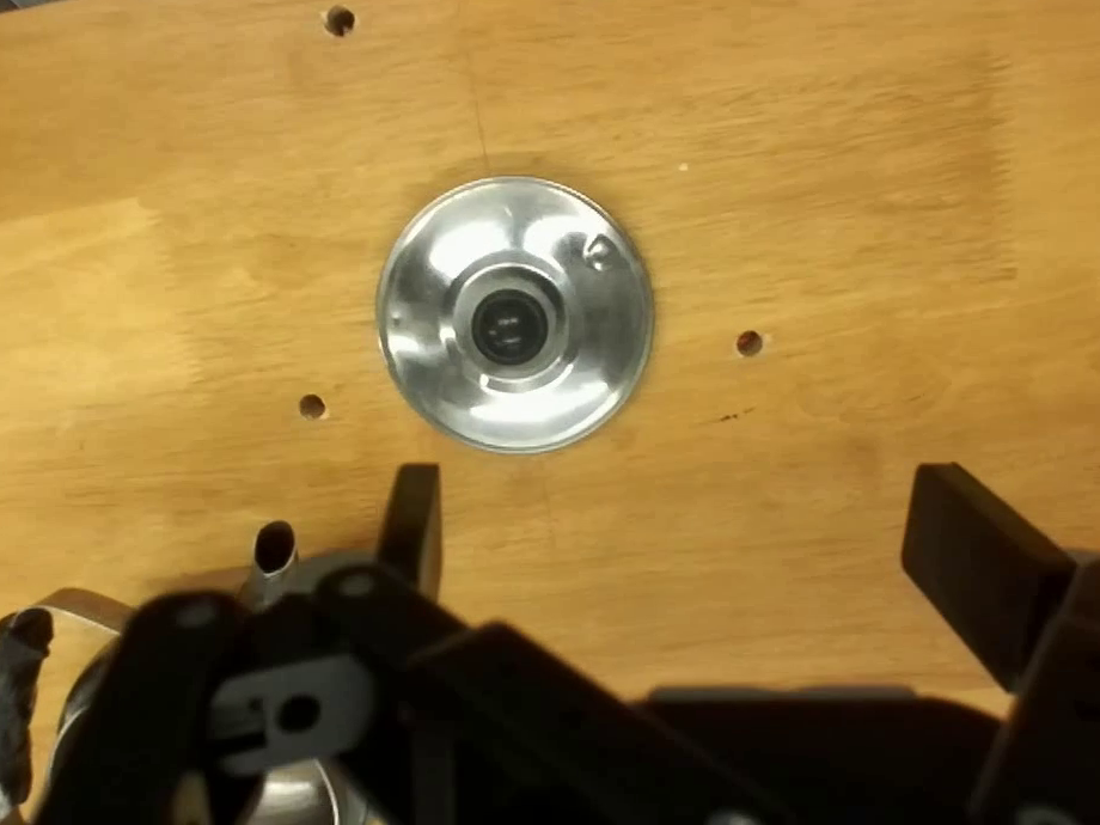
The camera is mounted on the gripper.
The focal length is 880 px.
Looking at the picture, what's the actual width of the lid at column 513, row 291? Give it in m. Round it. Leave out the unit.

0.09

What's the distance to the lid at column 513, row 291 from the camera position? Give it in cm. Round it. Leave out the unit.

28

